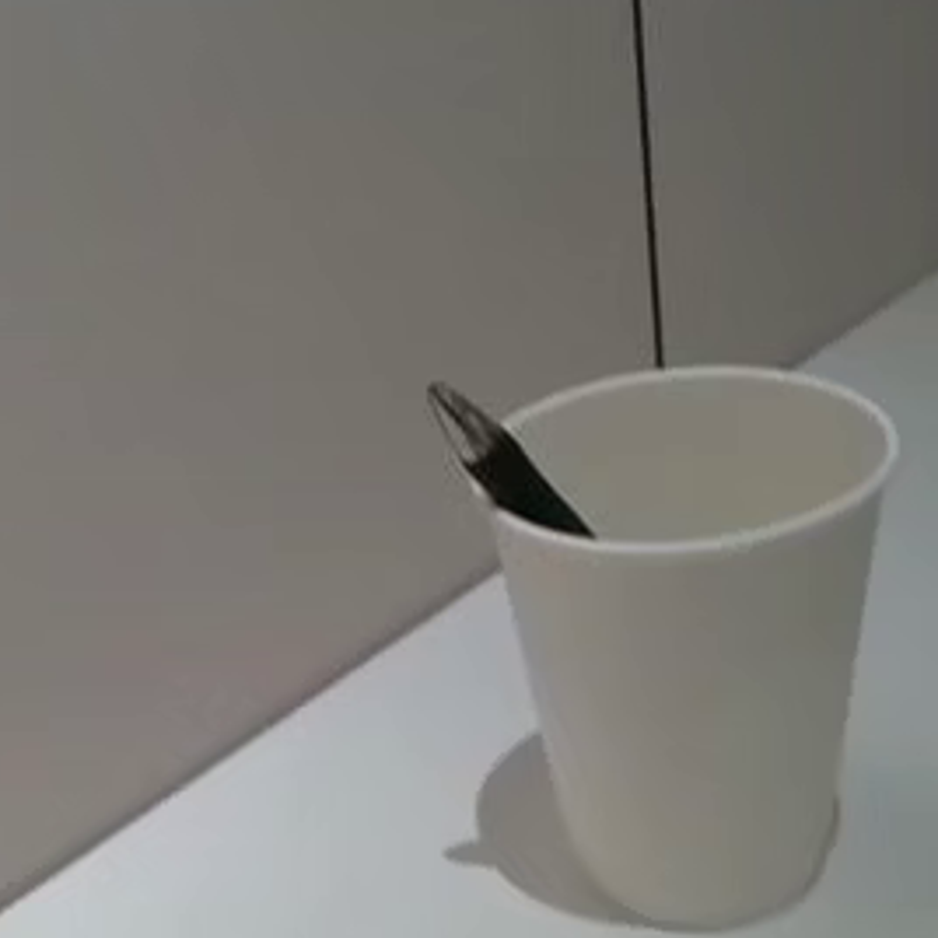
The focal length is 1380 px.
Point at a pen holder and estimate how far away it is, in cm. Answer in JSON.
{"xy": [687, 638], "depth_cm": 27.4}
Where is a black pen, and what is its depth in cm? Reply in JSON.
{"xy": [502, 467], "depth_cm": 28.3}
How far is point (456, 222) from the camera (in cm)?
43.6
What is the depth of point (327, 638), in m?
0.45
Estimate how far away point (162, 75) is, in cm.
35.0
